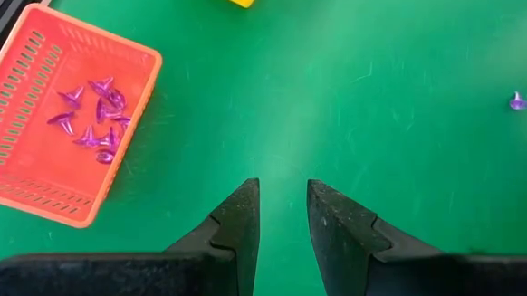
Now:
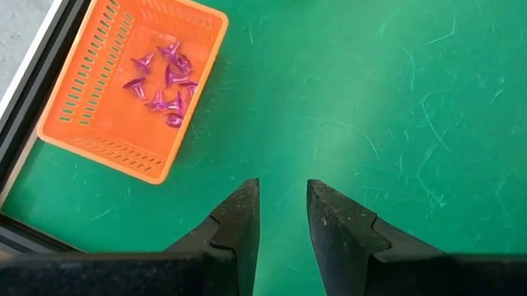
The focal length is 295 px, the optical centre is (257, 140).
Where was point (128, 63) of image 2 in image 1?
[54, 97]
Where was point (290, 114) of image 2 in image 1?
[226, 148]
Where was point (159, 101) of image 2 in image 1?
[89, 138]
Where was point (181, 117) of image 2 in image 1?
[113, 153]
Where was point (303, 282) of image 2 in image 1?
out of view
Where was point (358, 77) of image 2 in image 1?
[290, 112]
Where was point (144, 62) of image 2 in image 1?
[73, 96]
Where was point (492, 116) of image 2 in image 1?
[406, 146]
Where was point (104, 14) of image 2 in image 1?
[26, 47]
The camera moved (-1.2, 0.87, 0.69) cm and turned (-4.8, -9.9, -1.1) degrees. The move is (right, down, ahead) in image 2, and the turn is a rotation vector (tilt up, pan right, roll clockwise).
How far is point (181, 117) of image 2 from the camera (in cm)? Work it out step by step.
In image 1: (113, 153)
Lens distortion: small
Without the rotation = (113, 153) rotated by (4.8, 9.9, 1.1) degrees = (172, 126)
Parallax in x = 172 - 181 = -9 px, too small to triangulate
Depth ≈ 28.9 cm
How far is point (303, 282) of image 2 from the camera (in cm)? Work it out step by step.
In image 1: out of view, so can't triangulate
Depth ≈ 29.2 cm
